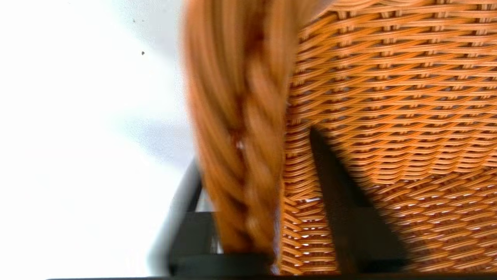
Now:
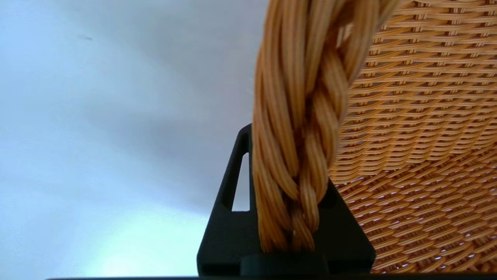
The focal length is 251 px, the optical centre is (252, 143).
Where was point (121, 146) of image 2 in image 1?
[157, 163]
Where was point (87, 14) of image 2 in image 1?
[157, 34]
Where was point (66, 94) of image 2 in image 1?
[114, 108]
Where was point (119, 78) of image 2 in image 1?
[173, 99]
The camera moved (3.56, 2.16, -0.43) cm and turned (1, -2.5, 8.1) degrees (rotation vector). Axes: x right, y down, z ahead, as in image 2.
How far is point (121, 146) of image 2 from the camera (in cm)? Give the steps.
Same point in image 1: (157, 163)
Lens distortion: small
With the camera's turn undone = (157, 163) rotated by (-1, 2.5, -8.1) degrees = (173, 179)
Parallax in x = 173 - 121 = 52 px
Pixels from centre = 173 - 252 = -79 px
Depth = (focal length * move right - pixels from centre * move ahead) / parallax = (251 * 3.56 - (-79) * (-0.43)) / 52 = (893.56 - 33.97) / 52 = 859.59 / 52 = 16.5 cm
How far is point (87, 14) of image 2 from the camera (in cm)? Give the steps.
Same point in image 1: (157, 34)
Lens distortion: small
With the camera's turn undone = (157, 34) rotated by (-1, 2.5, -8.1) degrees = (156, 54)
Parallax in x = 156 - 87 = 69 px
Pixels from centre = 156 - 252 = -96 px
Depth = (focal length * move right - pixels from centre * move ahead) / parallax = (251 * 3.56 - (-96) * (-0.43)) / 69 = (893.56 - 41.28) / 69 = 852.28 / 69 = 12.4 cm
